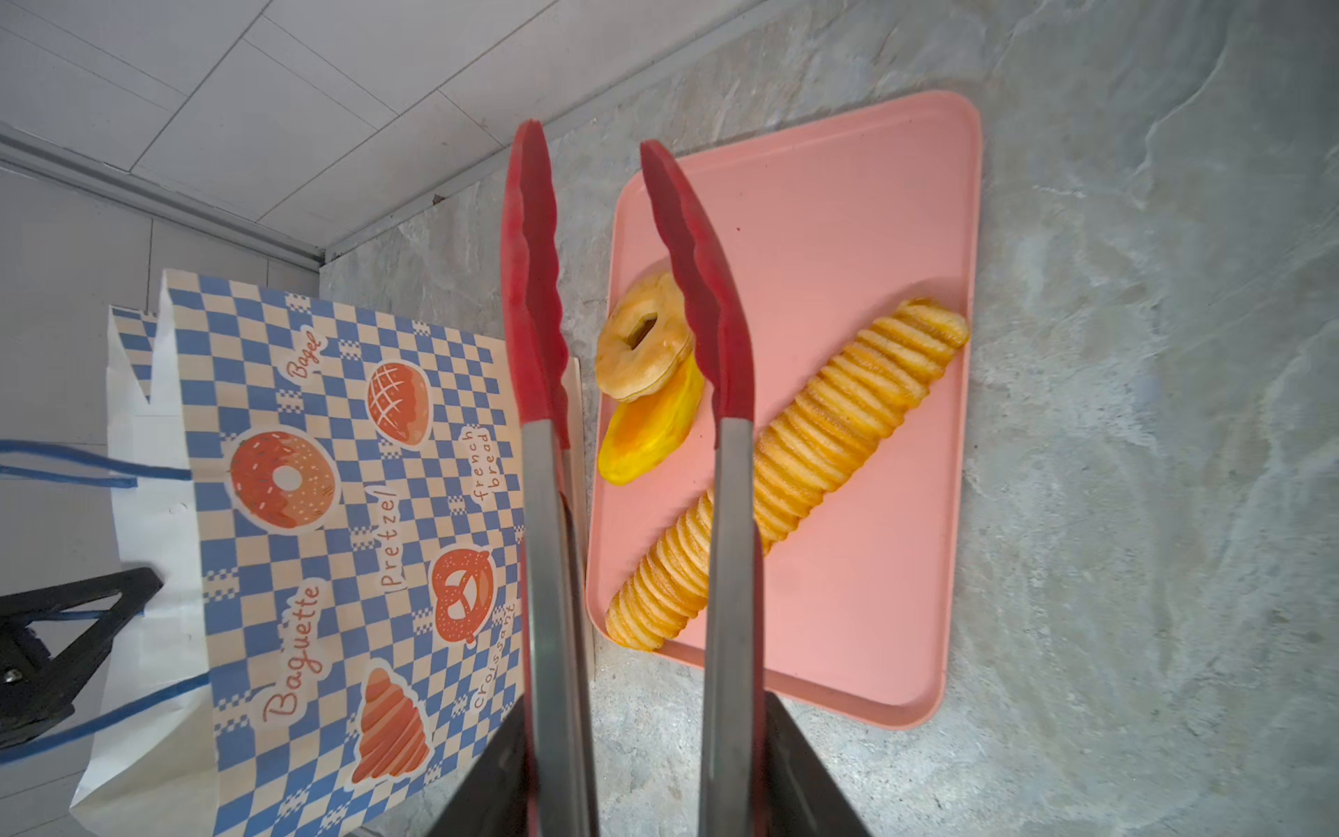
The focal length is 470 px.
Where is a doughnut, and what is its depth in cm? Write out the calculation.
Pixel: (281, 469)
Endpoints: (278, 429), (286, 532)
Apparent size = sqrt((286 - 278)^2 + (532 - 429)^2) = 103 px
Actual size: about 4.8 cm
Distance = focal length * actual size / apparent size = 470 * 4.8 / 103 = 21.9 cm
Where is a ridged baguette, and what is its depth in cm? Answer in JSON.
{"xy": [853, 402], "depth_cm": 29.4}
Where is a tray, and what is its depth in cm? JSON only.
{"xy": [844, 201], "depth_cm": 33.0}
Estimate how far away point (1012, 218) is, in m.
0.285
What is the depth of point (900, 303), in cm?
29.7
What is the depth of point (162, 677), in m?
0.294
